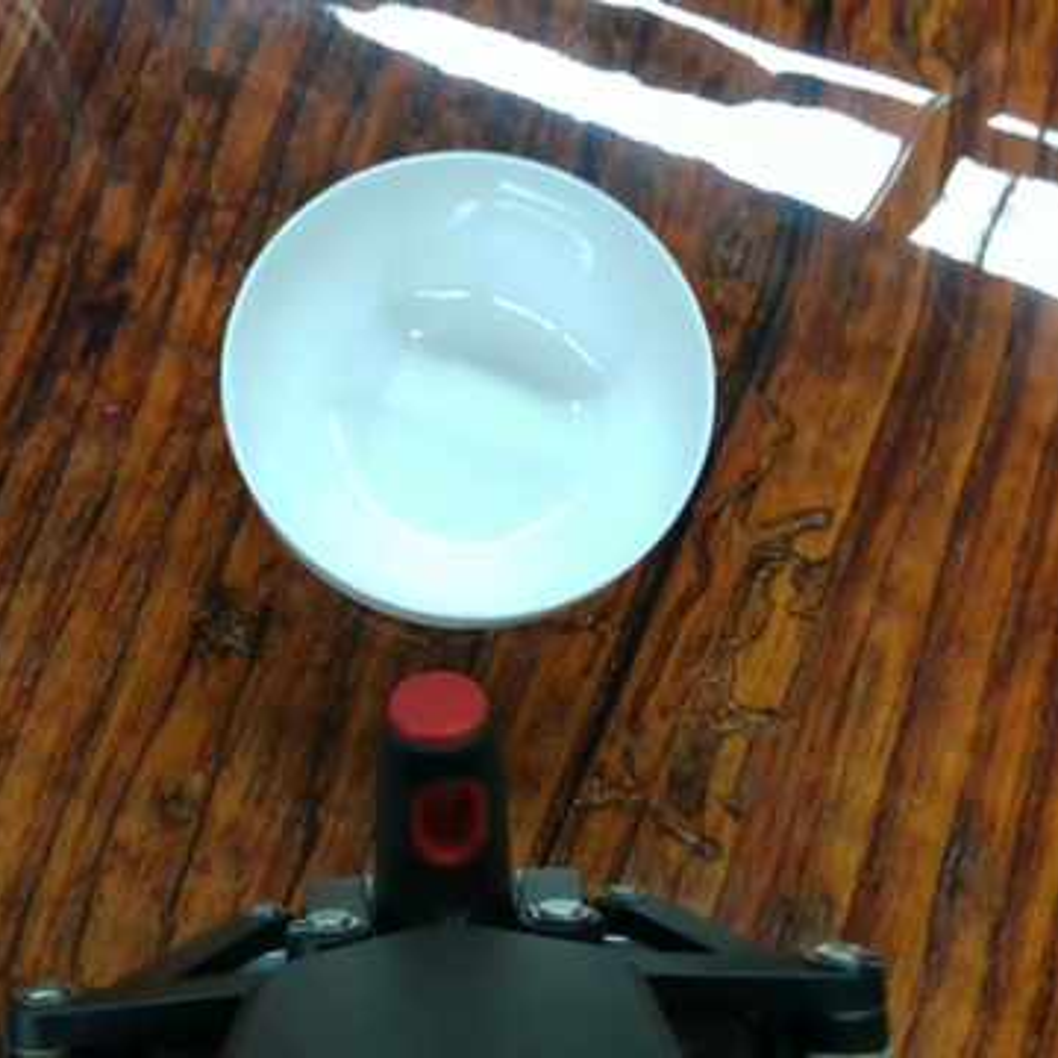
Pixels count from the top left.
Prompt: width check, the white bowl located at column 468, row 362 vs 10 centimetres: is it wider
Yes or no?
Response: Yes

